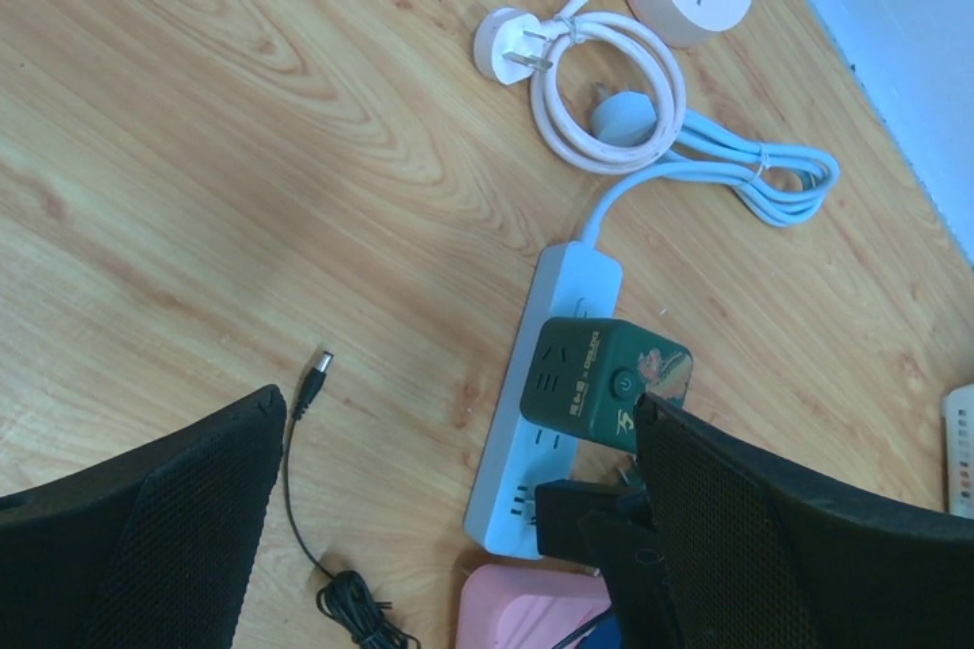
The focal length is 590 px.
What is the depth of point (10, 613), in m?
0.061
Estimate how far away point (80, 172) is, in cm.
23.3
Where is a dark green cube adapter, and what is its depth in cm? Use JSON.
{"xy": [605, 361], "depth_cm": 25.8}
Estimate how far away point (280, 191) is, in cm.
27.1
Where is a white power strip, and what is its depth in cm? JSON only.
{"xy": [529, 452], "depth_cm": 31.0}
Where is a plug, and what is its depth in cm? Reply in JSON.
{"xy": [509, 43], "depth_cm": 30.1}
